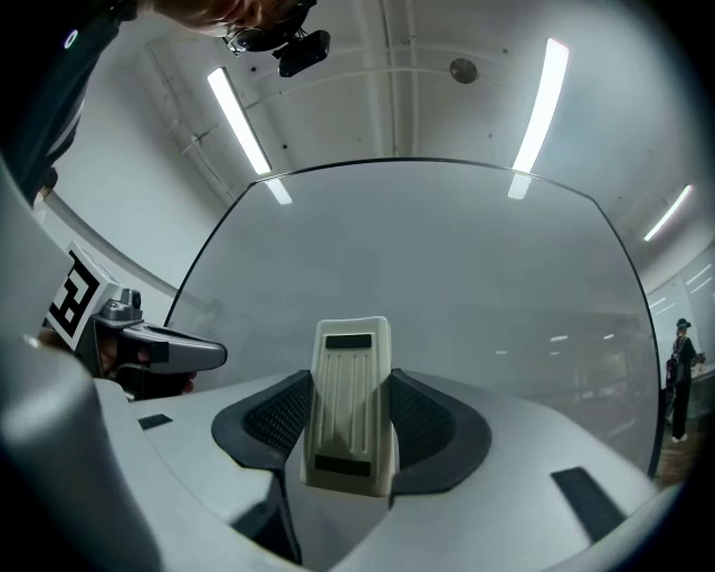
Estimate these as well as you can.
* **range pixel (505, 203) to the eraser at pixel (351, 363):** 15.6 inches
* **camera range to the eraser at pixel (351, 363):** 3.8 inches
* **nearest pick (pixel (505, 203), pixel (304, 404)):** pixel (304, 404)
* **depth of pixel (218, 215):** 83.6 inches
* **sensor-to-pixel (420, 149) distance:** 65.8 inches
